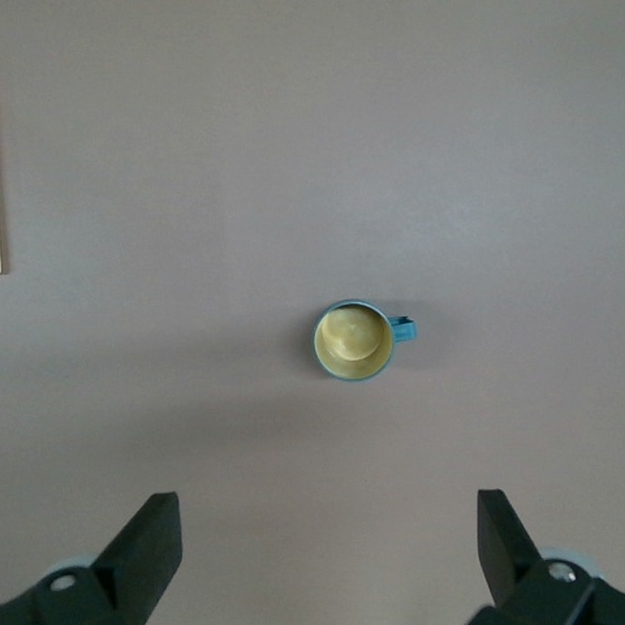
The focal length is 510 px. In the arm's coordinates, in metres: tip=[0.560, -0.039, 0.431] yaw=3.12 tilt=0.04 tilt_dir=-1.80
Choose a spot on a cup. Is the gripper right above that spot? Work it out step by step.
Cup: at (354, 337)
Spot straight below the gripper: (347, 337)
Offset right in the image ≈ 0.009 m
Offset up in the image ≈ -0.001 m
Image right, in the arm's axes = (cos(yaw), sin(yaw)) = (cos(3.12), sin(3.12)) = (-1.000, 0.022)
Image up, in the arm's axes = (-sin(yaw), cos(yaw)) = (-0.022, -1.000)
Move = offset right × image right + offset up × image up = 0.009 × (-1.000, 0.022) + (-0.001) × (-0.022, -1.000) = (-0.009, 0.001) m
Target = tip + move = (0.560, -0.039) + (-0.009, 0.001) = (0.551, -0.038) m
Distance to move = √((-0.009)² + 0.001²) = 0.009 m
Lined up (within 0.02 m)? 0.009 < 0.02, so yes
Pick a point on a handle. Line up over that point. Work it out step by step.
Handle: at (404, 328)
Spot straight below the gripper: (347, 337)
Offset right in the image ≈ 0.064 m
Offset up in the image ≈ 0.014 m
Image right, in the arm's axes = (cos(yaw), sin(yaw)) = (cos(3.12), sin(3.12)) = (-1.000, 0.022)
Image up, in the arm's axes = (-sin(yaw), cos(yaw)) = (-0.022, -1.000)
Move = offset right × image right + offset up × image up = 0.064 × (-1.000, 0.022) + 0.014 × (-0.022, -1.000) = (-0.064, -0.013) m
Target = tip + move = (0.560, -0.039) + (-0.064, -0.013) = (0.496, -0.052) m
Distance to move = √((-0.064)² + (-0.013)²) = 0.065 m
Lined up before the move (within 0.02 m)? 0.065 ≥ 0.02, so no
